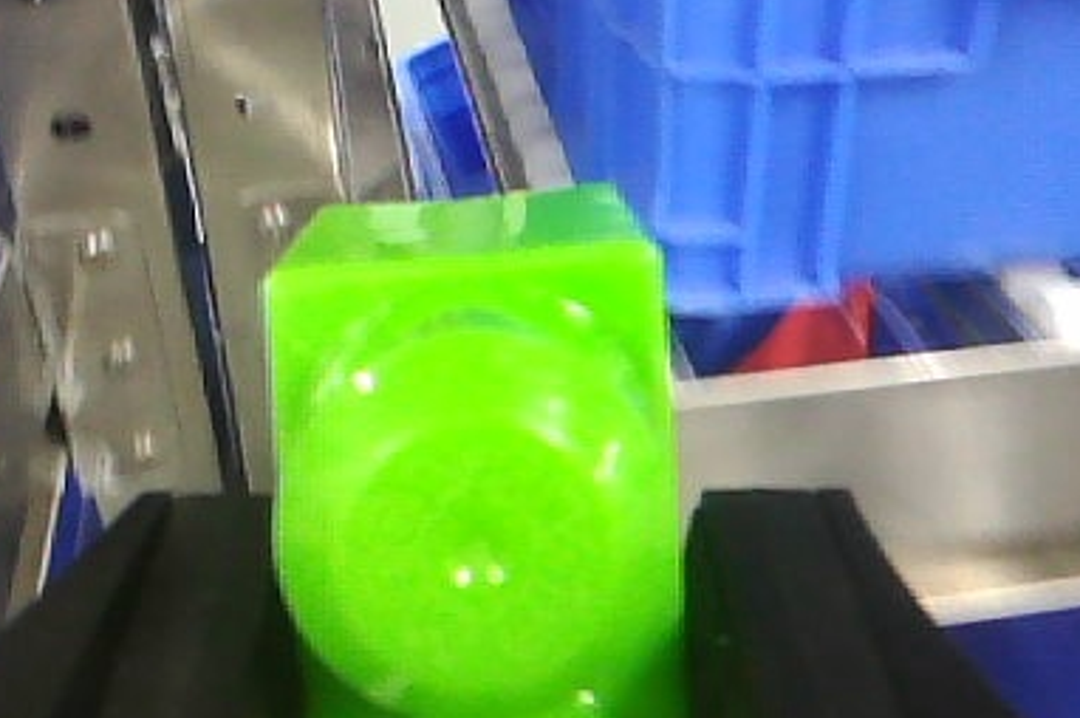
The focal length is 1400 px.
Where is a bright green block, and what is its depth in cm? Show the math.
Position in the image: (467, 349)
Edge pixels: (282, 469), (671, 439)
Apparent size = √((671 - 282)² + (469 - 439)²) = 390 px
True size ≈ 2.9 cm
Depth = focal length · true size / apparent size = 1400 · 2.9 / 390 = 10.4 cm
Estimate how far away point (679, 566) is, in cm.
10.6
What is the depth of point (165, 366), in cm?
49.4
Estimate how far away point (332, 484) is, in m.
0.10
